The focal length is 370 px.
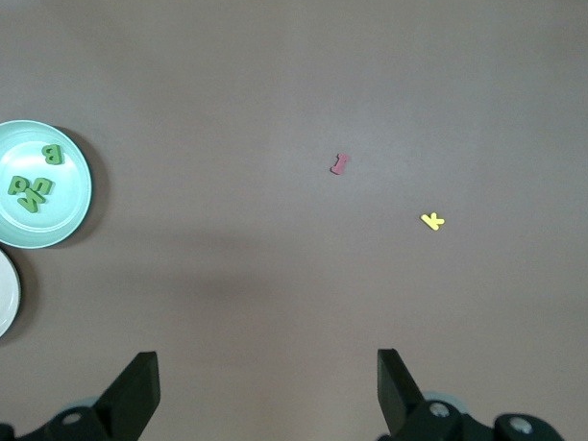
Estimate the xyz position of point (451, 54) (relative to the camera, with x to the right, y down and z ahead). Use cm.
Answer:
(24.7, -26.2, 58.1)

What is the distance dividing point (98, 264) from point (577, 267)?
2.598 ft

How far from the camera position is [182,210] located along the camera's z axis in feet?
1.968

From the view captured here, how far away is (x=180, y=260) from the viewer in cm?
60.7

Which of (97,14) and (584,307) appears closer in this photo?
(97,14)

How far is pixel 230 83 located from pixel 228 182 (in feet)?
0.510

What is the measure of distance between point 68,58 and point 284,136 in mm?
361

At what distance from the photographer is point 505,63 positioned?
0.582 meters

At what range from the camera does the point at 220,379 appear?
2.048ft

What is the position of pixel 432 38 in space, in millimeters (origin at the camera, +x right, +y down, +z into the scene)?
(218, -285, 579)

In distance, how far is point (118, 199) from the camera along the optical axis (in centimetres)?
59.8

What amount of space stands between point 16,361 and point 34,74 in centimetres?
47.3

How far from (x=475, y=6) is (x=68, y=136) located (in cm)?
67.4

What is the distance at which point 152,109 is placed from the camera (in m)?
0.586

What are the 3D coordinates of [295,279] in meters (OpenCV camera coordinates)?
(0.002, 0.096, 0.610)

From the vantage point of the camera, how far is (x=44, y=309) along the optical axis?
2.010ft

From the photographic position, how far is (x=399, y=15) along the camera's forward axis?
0.575 m

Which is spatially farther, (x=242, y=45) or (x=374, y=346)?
(x=374, y=346)

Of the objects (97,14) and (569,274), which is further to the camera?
(569,274)

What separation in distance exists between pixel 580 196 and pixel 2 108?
3.087 ft

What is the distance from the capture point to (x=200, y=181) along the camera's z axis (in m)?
0.596
